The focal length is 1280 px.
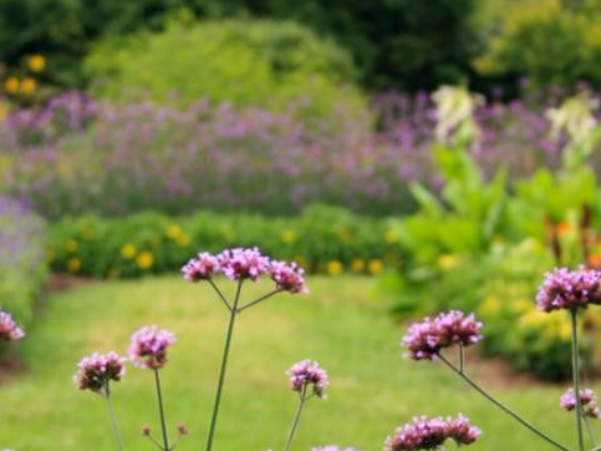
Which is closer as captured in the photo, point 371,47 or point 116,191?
point 116,191

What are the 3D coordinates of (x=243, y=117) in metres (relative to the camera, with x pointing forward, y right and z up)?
(13.74, -0.62, 1.16)

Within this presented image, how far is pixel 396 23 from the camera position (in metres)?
22.2

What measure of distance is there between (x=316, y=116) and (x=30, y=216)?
204 inches

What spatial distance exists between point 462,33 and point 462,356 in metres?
21.2

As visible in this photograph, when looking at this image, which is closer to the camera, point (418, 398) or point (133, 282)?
point (418, 398)

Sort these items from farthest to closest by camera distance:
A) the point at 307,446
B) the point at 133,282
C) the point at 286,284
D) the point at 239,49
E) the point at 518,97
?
the point at 518,97, the point at 239,49, the point at 133,282, the point at 307,446, the point at 286,284

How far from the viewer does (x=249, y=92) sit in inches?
621

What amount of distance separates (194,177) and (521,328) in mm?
5544

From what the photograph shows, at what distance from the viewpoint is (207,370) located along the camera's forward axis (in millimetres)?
7607

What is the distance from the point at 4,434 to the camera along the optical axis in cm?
617

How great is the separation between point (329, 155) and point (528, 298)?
561 centimetres

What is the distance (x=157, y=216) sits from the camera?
37.6 feet

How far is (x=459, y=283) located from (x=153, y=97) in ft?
27.2

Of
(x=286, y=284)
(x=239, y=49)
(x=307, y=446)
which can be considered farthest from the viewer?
(x=239, y=49)

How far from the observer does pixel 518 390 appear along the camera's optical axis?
725 cm

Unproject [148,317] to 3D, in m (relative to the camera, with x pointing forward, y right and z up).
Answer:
(8.92, -1.07, -0.64)

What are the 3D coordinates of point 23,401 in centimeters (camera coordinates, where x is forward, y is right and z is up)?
(686, -151, -96)

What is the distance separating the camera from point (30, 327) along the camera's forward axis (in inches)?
333

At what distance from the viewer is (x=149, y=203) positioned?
12.3 metres

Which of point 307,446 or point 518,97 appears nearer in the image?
point 307,446

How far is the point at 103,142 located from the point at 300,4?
8.83 m

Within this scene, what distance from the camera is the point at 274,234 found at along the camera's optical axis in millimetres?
11082
